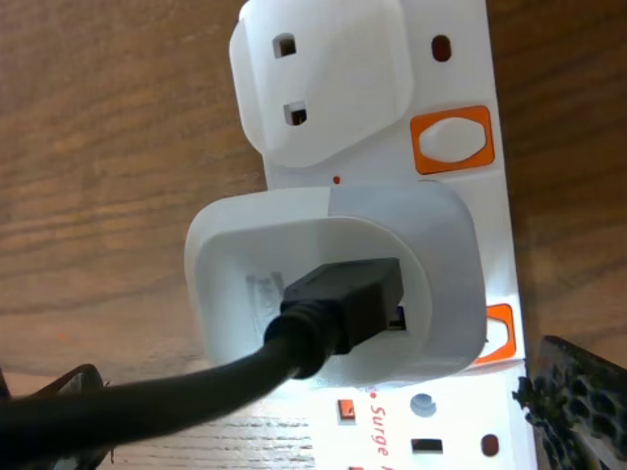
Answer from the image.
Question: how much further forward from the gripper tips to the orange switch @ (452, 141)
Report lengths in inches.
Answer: About 1.4 in.

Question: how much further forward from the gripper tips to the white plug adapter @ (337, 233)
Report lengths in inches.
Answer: About 0.3 in.

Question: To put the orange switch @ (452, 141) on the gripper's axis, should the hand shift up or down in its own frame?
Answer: Up.

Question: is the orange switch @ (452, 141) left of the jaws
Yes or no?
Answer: No.

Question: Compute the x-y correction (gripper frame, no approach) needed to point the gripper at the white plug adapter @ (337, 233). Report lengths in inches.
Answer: Right: 0.3 in, up: 1.4 in.

